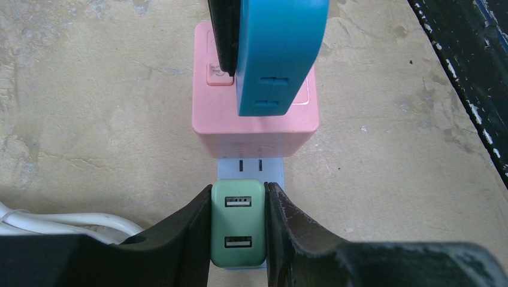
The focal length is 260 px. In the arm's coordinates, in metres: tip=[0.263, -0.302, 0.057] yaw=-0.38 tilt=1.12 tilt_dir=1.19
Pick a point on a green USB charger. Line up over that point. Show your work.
Green USB charger: pixel (238, 229)
Spot straight below the gripper: (244, 187)
Gap right in the image ≈ -0.001 m
Gap up in the image ≈ -0.021 m
Image right, in the arm's axes = (cos(yaw), sin(yaw)) = (cos(-0.38), sin(-0.38)) = (0.929, -0.371)
Image up, in the arm's axes = (-sin(yaw), cos(yaw)) = (0.371, 0.929)
Move = gap right * image right + gap up * image up = -0.001 * (0.929, -0.371) + (-0.021) * (0.371, 0.929) = (-0.009, -0.019) m
Target = tip + move = (0.263, -0.302) + (-0.009, -0.019) = (0.254, -0.321) m
Length of the move = sqrt((-0.009)^2 + (-0.019)^2) = 0.021 m
Lined up to begin with (within 0.02 m)? 0.021 >= 0.02, so no
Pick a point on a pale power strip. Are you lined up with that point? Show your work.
Pale power strip: pixel (272, 169)
Spot straight below the gripper: (244, 187)
Gap right in the image ≈ 0.018 m
Gap up in the image ≈ 0.015 m
Image right, in the arm's axes = (cos(yaw), sin(yaw)) = (cos(-0.38), sin(-0.38)) = (0.929, -0.371)
Image up, in the arm's axes = (-sin(yaw), cos(yaw)) = (0.371, 0.929)
Move = gap right * image right + gap up * image up = 0.018 * (0.929, -0.371) + 0.015 * (0.371, 0.929) = (0.022, 0.007) m
Target = tip + move = (0.263, -0.302) + (0.022, 0.007) = (0.285, -0.295) m
Length of the move = sqrt(0.022^2 + 0.007^2) = 0.023 m
Lined up (within 0.02 m)? 0.023 >= 0.02, so no
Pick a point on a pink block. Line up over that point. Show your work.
Pink block: pixel (254, 122)
Spot straight below the gripper: (244, 187)
Gap right in the image ≈ 0.006 m
Gap up in the image ≈ 0.025 m
Image right, in the arm's axes = (cos(yaw), sin(yaw)) = (cos(-0.38), sin(-0.38)) = (0.929, -0.371)
Image up, in the arm's axes = (-sin(yaw), cos(yaw)) = (0.371, 0.929)
Move = gap right * image right + gap up * image up = 0.006 * (0.929, -0.371) + 0.025 * (0.371, 0.929) = (0.015, 0.021) m
Target = tip + move = (0.263, -0.302) + (0.015, 0.021) = (0.278, -0.281) m
Length of the move = sqrt(0.015^2 + 0.021^2) = 0.026 m
Lined up to begin with (within 0.02 m)? 0.026 >= 0.02, so no
